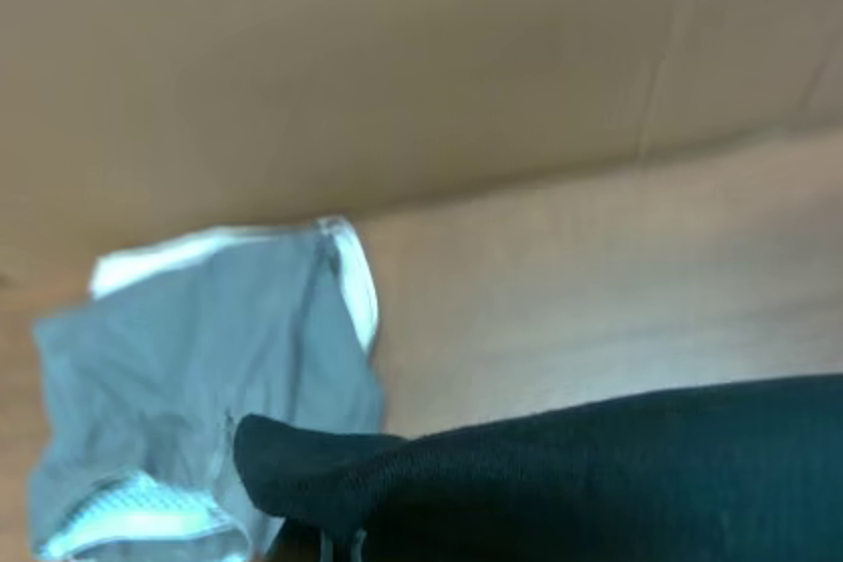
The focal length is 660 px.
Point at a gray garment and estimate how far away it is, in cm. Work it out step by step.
Location: (218, 343)
Endpoints: (36, 470), (366, 362)
Apparent span = √((366 − 36)² + (470 − 362)²) = 347 px
Physical span ≈ 27.5 cm
Distance from the camera = focal length × physical span / apparent span = 660 × 27.5 / 347 = 52.3 cm
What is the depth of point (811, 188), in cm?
57.5
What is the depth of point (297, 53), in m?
0.477
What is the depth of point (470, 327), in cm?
59.1
